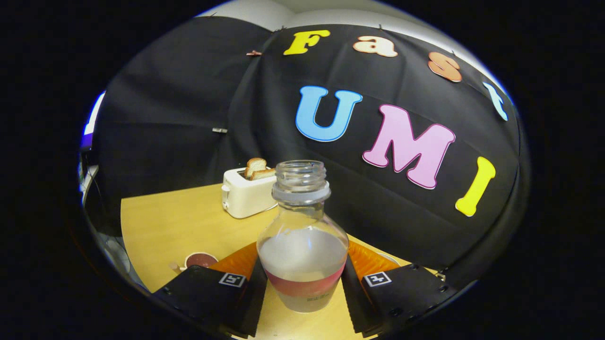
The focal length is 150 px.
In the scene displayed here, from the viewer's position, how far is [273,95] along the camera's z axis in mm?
786

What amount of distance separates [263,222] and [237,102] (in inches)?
37.16

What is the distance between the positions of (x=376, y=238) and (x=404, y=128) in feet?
1.833

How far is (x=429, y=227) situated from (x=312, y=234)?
2.226 feet

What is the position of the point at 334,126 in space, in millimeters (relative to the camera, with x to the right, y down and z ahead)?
(124, -253, 645)

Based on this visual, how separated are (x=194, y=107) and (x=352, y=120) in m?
0.989

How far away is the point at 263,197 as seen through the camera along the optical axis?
544mm

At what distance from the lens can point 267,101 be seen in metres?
0.805

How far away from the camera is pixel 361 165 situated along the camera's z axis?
61.0 cm

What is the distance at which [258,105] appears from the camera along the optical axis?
85.8 cm

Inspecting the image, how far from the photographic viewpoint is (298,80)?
69.7 centimetres

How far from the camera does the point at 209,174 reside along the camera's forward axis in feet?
3.462

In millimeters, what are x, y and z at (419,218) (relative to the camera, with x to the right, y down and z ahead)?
(467, 201, 495)

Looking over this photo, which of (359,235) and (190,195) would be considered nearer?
(190,195)

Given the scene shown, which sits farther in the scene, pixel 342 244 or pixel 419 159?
pixel 419 159

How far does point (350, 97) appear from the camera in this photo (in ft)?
1.905

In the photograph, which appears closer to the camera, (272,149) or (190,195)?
(190,195)

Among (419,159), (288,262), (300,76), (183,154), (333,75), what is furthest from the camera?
(183,154)

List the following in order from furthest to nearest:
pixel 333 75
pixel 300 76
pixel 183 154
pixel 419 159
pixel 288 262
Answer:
pixel 183 154
pixel 300 76
pixel 333 75
pixel 419 159
pixel 288 262

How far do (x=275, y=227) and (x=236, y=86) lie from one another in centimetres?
120.1

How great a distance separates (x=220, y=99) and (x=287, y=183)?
3.753ft

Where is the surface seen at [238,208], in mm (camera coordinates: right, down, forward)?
(-228, 124, 475)

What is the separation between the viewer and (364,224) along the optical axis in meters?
0.630
